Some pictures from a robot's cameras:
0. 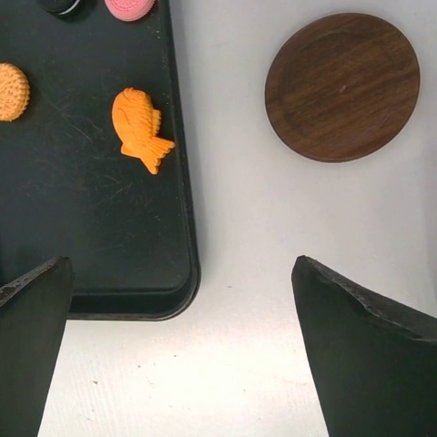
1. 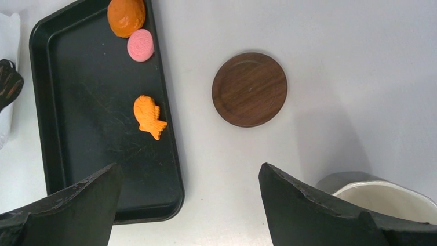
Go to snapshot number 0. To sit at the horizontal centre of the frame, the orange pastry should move right.
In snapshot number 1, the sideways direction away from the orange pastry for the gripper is right.
